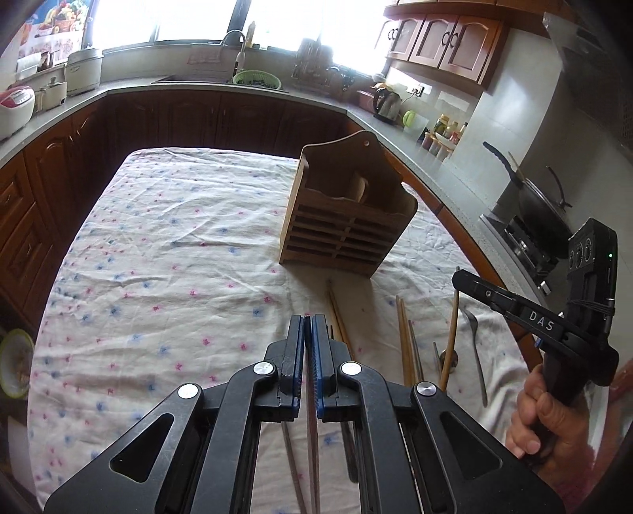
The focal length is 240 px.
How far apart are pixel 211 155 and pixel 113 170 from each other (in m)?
1.223

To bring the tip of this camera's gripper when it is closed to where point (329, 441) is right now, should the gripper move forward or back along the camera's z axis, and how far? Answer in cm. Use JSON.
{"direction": "forward", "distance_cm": 5.3}

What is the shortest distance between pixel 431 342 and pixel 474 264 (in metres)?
0.369

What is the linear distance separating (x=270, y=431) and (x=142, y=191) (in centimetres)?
40.5

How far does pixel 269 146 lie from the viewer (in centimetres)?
131.0

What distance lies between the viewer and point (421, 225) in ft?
1.741

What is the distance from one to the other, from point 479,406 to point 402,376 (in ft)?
0.496

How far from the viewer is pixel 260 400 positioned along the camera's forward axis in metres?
0.067

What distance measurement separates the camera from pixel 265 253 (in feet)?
1.076

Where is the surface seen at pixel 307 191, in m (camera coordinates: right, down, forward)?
(0.003, -0.072, 0.250)

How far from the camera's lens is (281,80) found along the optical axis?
137.7 centimetres

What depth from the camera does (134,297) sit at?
0.729 ft

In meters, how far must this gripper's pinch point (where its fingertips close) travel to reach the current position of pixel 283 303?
0.154

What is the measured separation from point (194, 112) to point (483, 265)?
4.681 feet

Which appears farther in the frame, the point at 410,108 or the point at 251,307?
the point at 410,108

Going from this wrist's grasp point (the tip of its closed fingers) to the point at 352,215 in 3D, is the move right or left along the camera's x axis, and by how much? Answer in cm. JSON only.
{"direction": "right", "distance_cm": 5.5}

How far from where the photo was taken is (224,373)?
0.672 ft

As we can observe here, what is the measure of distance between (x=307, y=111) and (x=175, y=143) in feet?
2.530

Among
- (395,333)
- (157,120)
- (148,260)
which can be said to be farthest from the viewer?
(157,120)

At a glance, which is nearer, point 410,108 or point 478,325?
point 478,325

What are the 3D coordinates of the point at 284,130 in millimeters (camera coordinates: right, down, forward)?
(-113, -732, 1245)

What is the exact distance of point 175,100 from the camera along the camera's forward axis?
95.5cm

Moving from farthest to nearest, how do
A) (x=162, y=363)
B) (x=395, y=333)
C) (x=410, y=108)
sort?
(x=410, y=108)
(x=395, y=333)
(x=162, y=363)

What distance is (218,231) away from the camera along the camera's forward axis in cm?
33.1

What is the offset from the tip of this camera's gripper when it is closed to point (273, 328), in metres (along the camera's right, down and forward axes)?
(-0.034, 0.039, 0.125)

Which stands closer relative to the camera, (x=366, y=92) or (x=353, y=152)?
(x=353, y=152)

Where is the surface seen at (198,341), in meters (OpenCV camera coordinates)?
(-0.106, 0.082, 0.219)
